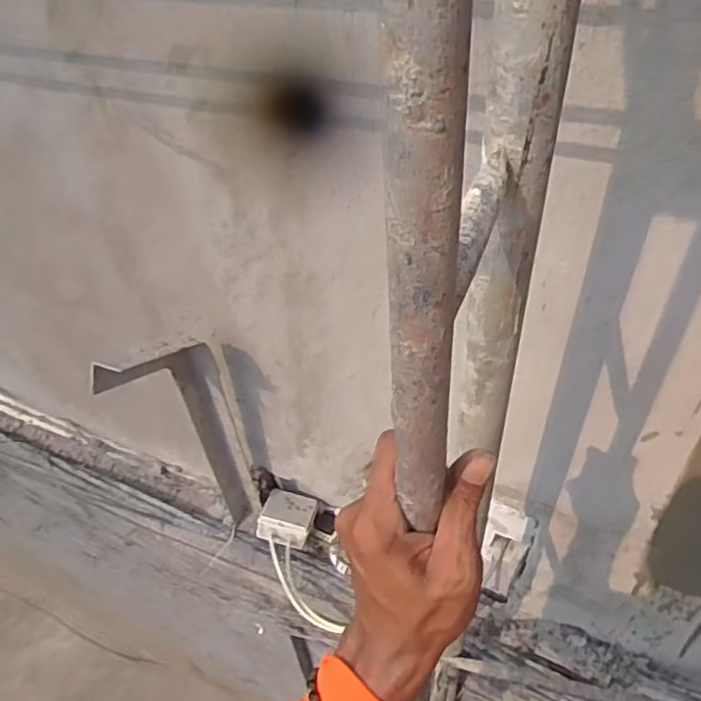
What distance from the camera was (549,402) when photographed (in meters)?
0.826

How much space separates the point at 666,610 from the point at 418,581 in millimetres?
906

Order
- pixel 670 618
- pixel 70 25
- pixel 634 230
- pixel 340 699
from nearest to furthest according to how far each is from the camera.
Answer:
1. pixel 340 699
2. pixel 634 230
3. pixel 70 25
4. pixel 670 618

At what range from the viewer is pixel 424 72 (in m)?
0.168

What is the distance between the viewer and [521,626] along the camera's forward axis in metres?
1.280

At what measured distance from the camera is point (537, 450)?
2.950 ft

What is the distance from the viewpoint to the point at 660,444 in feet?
2.534

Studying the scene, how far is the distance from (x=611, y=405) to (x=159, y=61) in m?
0.654

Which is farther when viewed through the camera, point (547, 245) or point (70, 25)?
point (70, 25)

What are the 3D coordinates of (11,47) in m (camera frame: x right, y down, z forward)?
(-0.448, -0.399, 0.861)

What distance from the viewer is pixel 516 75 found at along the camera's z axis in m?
0.334

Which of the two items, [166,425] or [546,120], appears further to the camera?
[166,425]

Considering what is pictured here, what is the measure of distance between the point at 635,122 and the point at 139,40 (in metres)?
0.523

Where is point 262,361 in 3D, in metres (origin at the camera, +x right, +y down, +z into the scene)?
(-0.150, 0.019, 1.084)

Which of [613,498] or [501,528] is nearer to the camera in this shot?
[613,498]

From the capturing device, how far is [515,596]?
1.304 metres

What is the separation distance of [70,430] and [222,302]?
39.63 inches

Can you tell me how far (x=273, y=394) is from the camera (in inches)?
45.13

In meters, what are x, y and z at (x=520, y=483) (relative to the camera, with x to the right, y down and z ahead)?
(0.262, 0.206, 0.976)

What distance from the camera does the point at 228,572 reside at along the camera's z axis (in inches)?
58.75

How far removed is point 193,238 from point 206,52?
0.972 feet

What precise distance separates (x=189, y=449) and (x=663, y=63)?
4.324 feet

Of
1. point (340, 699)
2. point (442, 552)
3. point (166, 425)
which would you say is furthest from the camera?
point (166, 425)
